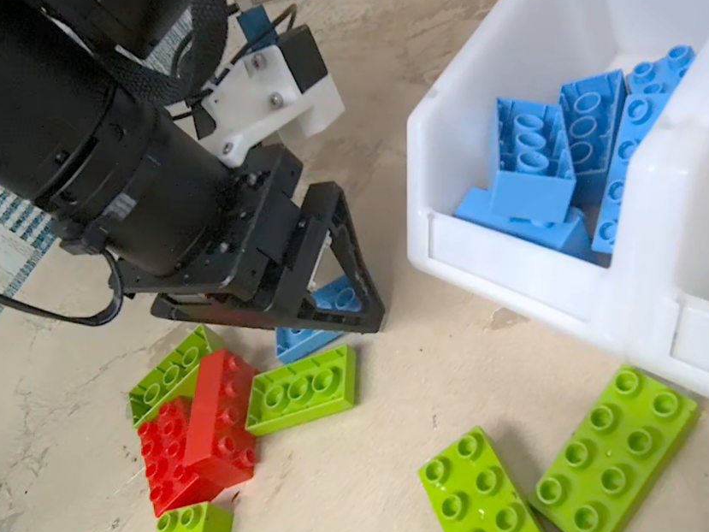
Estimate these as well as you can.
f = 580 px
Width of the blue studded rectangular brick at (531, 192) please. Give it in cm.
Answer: Roughly 3 cm.
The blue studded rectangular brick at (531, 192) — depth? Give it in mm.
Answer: 231 mm from the camera.
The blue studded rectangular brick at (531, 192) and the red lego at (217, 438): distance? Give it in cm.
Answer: Approximately 19 cm.
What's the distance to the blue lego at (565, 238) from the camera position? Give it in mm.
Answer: Approximately 241 mm.
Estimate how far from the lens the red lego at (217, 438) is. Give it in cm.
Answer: About 29 cm from the camera.
